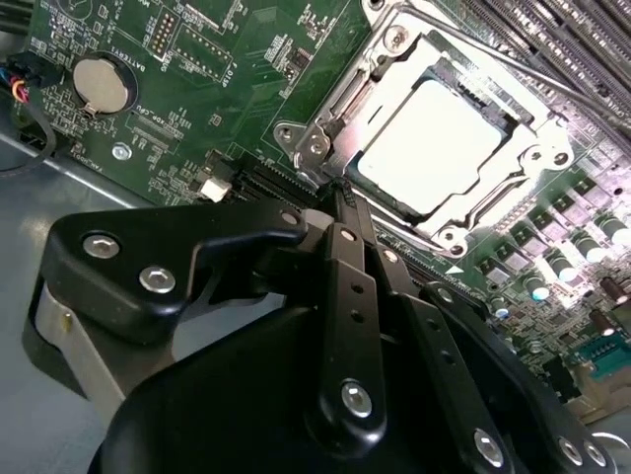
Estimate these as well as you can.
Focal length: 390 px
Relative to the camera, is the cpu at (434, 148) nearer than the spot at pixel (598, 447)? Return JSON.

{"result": false}

